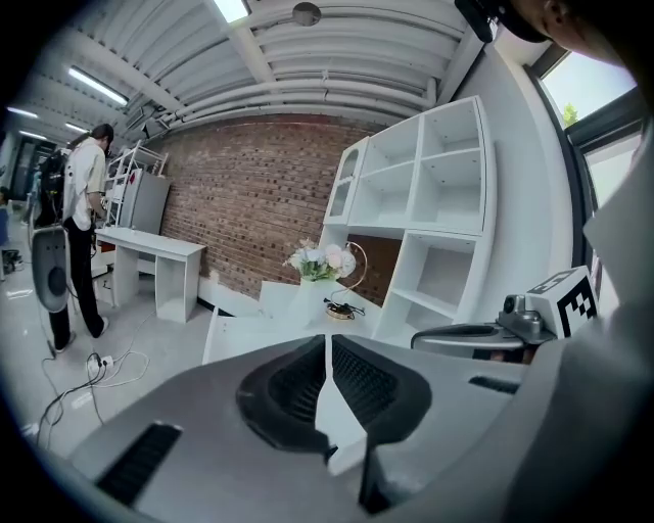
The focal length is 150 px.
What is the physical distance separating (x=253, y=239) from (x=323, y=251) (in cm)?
123.3

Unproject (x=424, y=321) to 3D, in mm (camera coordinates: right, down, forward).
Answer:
(503, 318, 704)

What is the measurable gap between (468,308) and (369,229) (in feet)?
2.048

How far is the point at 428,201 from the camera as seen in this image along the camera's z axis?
0.630m

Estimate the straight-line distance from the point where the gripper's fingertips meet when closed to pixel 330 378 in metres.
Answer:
0.376

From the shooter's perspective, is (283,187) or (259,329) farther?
(283,187)

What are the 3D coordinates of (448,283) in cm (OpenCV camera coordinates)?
(56.0, 10.7, 61.6)

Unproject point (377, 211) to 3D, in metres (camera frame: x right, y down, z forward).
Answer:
(0.345, -0.345, 1.033)

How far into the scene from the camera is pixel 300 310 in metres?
0.579

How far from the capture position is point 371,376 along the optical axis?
0.067 m

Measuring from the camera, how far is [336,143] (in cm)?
139.0

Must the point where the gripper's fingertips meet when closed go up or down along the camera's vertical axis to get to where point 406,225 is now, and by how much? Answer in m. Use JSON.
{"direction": "up", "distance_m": 0.200}

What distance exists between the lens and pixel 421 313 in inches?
27.88

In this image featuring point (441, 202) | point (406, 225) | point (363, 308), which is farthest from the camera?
point (363, 308)

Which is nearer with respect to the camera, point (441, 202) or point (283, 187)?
point (441, 202)

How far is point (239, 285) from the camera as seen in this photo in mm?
1569

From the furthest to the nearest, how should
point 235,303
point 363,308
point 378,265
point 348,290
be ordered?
point 235,303, point 378,265, point 348,290, point 363,308

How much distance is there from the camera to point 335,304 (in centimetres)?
88.1

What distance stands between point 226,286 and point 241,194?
3.490 ft

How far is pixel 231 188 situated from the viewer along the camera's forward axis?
5.006ft

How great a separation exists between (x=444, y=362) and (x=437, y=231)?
555 millimetres

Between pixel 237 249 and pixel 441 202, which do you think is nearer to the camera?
pixel 441 202

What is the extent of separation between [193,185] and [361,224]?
91.11 inches

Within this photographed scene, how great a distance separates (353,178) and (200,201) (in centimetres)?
192.2

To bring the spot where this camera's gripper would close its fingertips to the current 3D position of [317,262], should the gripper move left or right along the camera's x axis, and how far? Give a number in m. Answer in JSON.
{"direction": "left", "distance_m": 0.049}

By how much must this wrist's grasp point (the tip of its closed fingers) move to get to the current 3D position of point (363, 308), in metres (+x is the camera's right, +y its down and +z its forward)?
(0.223, 0.268, 0.879)

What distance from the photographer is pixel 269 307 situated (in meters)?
0.723
